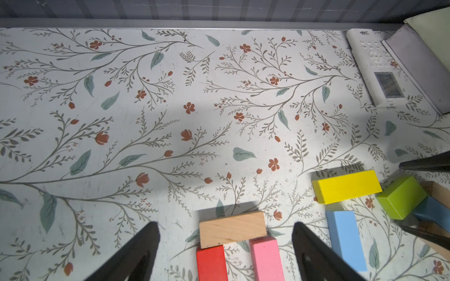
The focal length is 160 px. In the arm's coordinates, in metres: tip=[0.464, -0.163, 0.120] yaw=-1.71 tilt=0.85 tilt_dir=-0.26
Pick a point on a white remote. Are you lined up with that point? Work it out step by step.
White remote: pixel (374, 70)
Spot straight below the gripper: (214, 217)
Gap right in the picture ~ 0.276 m
Gap up in the picture ~ 0.217 m
Picture right, in the arm's axes = (cos(yaw), sin(yaw)) = (cos(-1.71), sin(-1.71)) = (-0.139, -0.990)
Picture up, in the arm's axes = (-sin(yaw), cos(yaw)) = (0.990, -0.139)
Move = gap right * picture right + gap up * picture up = 0.276 * (-0.139, -0.990) + 0.217 * (0.990, -0.139) = (0.176, -0.303) m
New position = tip + move = (0.464, -0.163) + (0.176, -0.303) = (0.640, -0.466) m
Length of the move = sqrt(0.176**2 + (-0.303)**2) = 0.350 m
Lined up (within 0.02 m)? 0.350 >= 0.02, so no
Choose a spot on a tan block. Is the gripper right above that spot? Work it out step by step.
Tan block: pixel (232, 228)
Spot straight below the gripper: (214, 217)
Gap right in the picture ~ 0.021 m
Gap up in the picture ~ -0.010 m
Picture right, in the arm's axes = (cos(yaw), sin(yaw)) = (cos(-1.71), sin(-1.71)) = (-0.139, -0.990)
Picture up, in the arm's axes = (-sin(yaw), cos(yaw)) = (0.990, -0.139)
Move = gap right * picture right + gap up * picture up = 0.021 * (-0.139, -0.990) + (-0.010) * (0.990, -0.139) = (-0.013, -0.019) m
New position = tip + move = (0.464, -0.163) + (-0.013, -0.019) = (0.451, -0.182) m
Length of the move = sqrt((-0.013)**2 + (-0.019)**2) = 0.023 m
Lined up (within 0.02 m)? 0.023 >= 0.02, so no
